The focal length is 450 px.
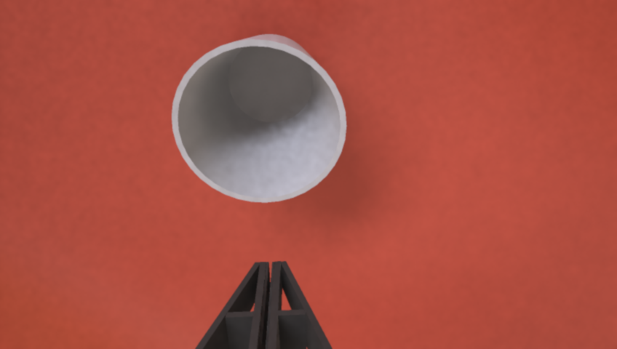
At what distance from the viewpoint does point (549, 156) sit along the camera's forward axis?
32.4 centimetres

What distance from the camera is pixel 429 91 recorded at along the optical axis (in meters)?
0.301

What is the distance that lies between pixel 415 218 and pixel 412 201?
1.6cm

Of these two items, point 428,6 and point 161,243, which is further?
point 161,243

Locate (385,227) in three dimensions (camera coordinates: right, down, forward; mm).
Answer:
(60, 41, 352)

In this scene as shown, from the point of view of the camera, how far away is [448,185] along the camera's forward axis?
335mm

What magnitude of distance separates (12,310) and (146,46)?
0.274 meters

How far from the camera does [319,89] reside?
0.893 feet

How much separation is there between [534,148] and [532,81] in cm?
5.0

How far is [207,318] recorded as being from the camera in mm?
397

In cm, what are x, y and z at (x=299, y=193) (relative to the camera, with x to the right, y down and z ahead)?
(-0.5, 1.0, 24.3)

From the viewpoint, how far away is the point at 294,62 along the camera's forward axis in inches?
11.32

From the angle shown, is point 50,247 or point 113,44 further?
point 50,247

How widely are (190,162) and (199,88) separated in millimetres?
41

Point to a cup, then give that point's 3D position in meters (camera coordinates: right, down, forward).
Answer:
[259, 119], at (-0.033, -0.037, 0.306)

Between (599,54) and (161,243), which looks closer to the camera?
(599,54)

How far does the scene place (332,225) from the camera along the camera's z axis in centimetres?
35.1

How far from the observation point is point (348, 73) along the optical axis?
0.967 feet
